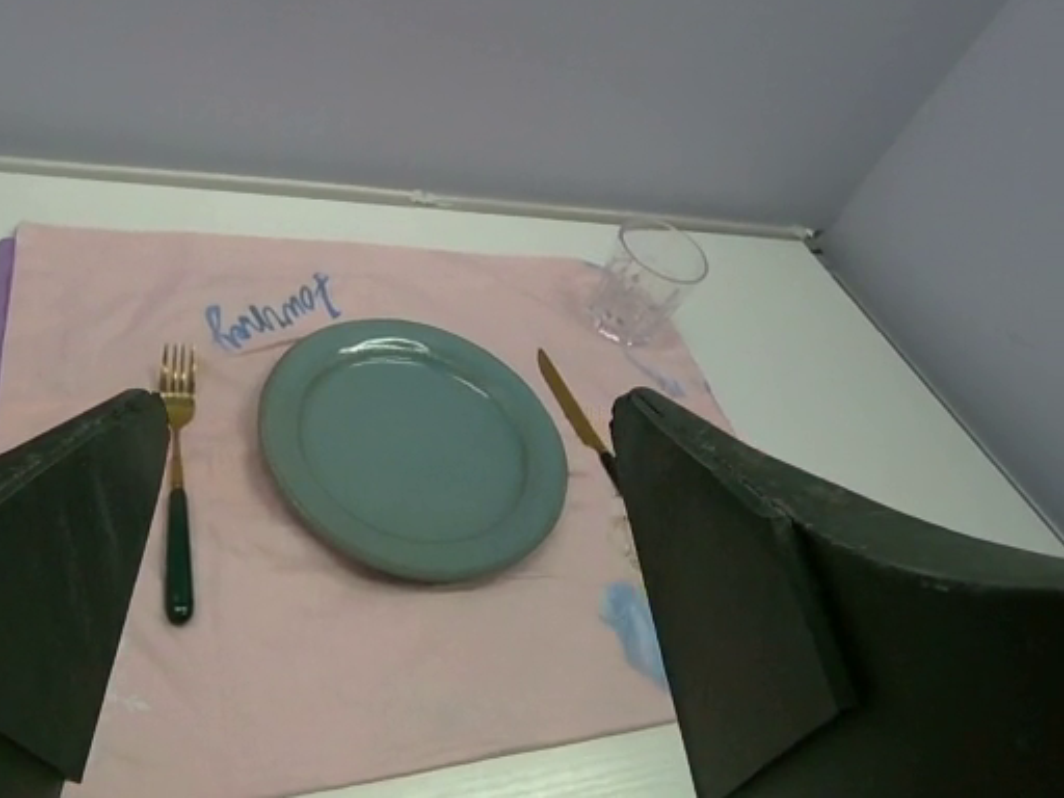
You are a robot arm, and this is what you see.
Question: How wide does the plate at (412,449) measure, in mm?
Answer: 216

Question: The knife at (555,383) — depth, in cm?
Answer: 66.1

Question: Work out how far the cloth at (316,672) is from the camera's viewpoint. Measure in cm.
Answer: 43.9

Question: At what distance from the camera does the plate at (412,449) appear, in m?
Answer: 0.560

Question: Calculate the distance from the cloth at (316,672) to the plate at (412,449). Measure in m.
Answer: 0.165

